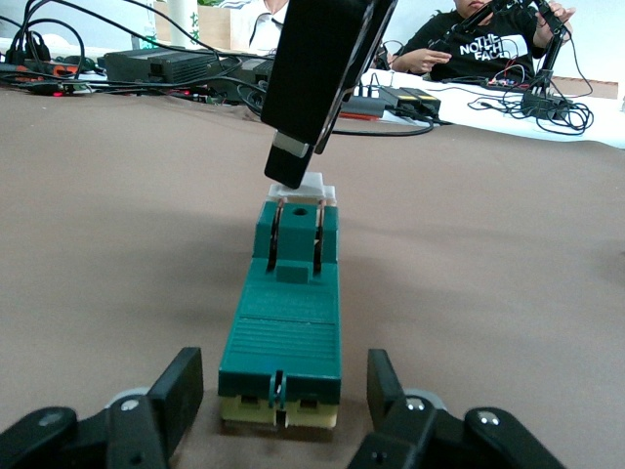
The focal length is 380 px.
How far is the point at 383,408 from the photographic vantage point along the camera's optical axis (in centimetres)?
12.1

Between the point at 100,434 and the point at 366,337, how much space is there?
11.9 centimetres

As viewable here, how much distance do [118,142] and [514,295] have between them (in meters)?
0.406

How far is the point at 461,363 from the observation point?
17.7 cm

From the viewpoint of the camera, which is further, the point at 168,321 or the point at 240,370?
the point at 168,321

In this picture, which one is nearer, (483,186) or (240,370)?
(240,370)

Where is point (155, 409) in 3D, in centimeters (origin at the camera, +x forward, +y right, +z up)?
(11.5, -4.9, -5.2)

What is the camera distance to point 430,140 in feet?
1.709

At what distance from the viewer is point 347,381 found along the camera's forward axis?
0.535 feet

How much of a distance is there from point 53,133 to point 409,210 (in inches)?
15.56

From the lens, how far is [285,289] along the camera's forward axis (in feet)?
0.548

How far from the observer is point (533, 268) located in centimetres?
25.6

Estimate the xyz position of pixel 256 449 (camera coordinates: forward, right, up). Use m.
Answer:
(0.134, -0.021, -0.075)

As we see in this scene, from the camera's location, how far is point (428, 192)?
0.358 m

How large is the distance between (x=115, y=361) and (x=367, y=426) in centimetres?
11.0

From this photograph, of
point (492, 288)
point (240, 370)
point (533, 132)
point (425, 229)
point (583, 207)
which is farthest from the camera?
point (533, 132)

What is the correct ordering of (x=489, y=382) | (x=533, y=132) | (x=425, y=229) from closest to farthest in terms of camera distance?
(x=489, y=382) → (x=425, y=229) → (x=533, y=132)

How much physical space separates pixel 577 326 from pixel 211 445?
197mm

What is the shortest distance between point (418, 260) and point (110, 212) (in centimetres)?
22.2

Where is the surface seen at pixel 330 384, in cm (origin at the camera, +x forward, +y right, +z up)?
(12.9, 0.5, -5.0)

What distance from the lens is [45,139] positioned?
1.311 feet

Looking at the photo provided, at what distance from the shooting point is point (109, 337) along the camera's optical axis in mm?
174

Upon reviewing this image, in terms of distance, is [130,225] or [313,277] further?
[130,225]
